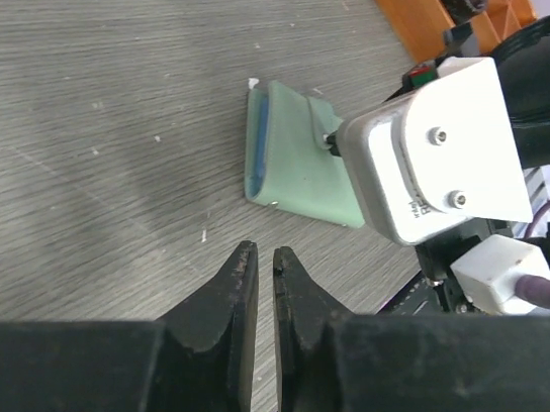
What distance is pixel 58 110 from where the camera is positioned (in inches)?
7.60

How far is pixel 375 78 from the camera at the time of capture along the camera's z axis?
0.383 m

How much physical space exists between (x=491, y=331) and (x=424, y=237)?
9.7 centimetres

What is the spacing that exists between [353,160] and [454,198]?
3.0 cm

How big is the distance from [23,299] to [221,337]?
144mm

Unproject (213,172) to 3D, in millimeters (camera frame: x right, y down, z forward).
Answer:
(-35, -19, 249)

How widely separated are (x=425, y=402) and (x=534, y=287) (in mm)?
95

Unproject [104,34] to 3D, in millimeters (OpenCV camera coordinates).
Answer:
(-84, -85, 213)

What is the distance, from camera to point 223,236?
248 mm

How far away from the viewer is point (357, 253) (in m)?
0.333

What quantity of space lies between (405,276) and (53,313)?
11.13 inches

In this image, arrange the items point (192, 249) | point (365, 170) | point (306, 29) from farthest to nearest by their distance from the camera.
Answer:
point (306, 29), point (192, 249), point (365, 170)

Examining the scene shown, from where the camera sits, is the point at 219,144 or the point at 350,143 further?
the point at 219,144

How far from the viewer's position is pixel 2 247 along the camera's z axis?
17.2cm

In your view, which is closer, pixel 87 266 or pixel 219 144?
pixel 87 266

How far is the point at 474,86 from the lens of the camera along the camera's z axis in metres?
0.120

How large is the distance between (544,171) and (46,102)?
72.3cm

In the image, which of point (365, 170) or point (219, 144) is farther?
point (219, 144)

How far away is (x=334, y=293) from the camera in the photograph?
31.0cm

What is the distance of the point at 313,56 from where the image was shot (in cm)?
32.7

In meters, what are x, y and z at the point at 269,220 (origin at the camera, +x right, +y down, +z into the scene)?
(-0.004, 0.009, 0.274)

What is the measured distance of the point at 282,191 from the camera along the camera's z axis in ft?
0.870

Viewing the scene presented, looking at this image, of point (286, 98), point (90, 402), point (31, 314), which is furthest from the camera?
point (286, 98)
